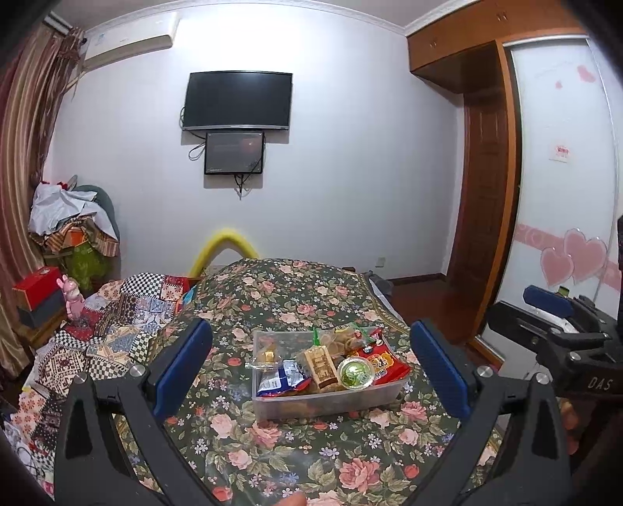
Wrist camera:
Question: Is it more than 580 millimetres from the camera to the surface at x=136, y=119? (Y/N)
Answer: Y

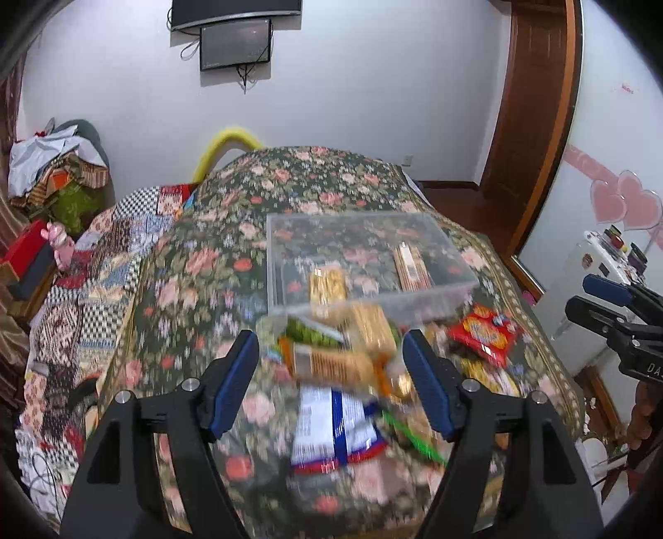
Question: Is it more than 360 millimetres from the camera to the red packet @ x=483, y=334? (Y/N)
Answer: N

